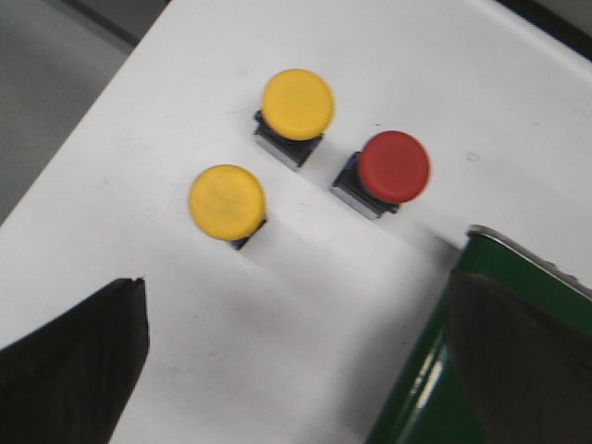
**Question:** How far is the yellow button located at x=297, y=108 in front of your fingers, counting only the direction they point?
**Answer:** 14.1 cm

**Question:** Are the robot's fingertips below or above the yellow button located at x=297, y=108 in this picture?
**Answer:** below

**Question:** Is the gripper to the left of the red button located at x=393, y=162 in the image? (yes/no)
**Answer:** yes

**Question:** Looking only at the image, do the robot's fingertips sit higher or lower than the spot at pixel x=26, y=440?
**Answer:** higher

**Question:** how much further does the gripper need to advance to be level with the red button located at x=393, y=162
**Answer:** 13.2 cm

